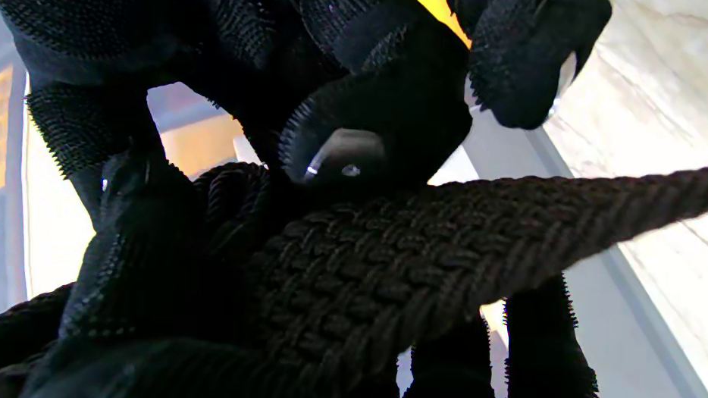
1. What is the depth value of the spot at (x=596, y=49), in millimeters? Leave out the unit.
255
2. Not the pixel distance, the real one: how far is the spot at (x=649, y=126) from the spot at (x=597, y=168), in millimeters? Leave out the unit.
119
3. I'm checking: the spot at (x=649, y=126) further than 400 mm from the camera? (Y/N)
N
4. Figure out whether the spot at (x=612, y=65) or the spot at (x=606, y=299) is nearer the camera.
spot at (x=612, y=65)
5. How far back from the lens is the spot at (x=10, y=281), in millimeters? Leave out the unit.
533
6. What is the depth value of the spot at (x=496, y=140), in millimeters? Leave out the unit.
456
